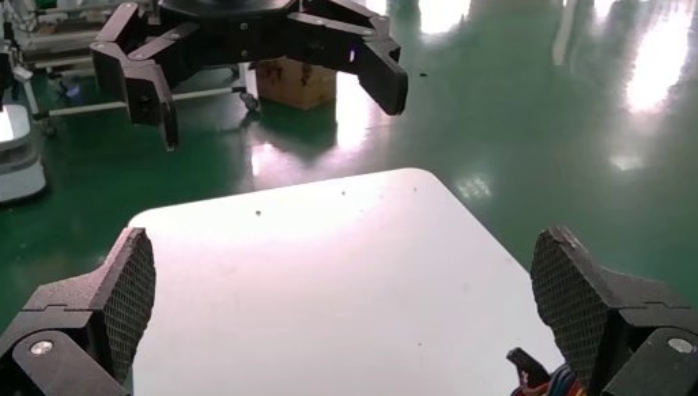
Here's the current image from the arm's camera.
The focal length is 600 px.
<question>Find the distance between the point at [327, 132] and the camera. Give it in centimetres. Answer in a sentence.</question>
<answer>The distance between the lens and the point at [327, 132] is 293.7 cm.</answer>
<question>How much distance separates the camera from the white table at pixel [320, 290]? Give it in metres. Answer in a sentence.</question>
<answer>The estimated depth of the white table at pixel [320, 290] from the camera is 0.852 m.</answer>
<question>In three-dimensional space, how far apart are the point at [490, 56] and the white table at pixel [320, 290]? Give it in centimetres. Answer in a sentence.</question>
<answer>Measured point to point, the point at [490, 56] and the white table at pixel [320, 290] are 328.0 cm apart.</answer>
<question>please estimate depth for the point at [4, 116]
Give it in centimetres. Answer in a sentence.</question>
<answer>The z-distance from the camera to the point at [4, 116] is 236.4 cm.</answer>
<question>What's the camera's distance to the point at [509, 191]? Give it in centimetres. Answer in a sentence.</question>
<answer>Along the camera's viewing axis, the point at [509, 191] is 250.1 cm out.</answer>
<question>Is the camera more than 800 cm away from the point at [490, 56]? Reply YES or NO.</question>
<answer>NO.</answer>
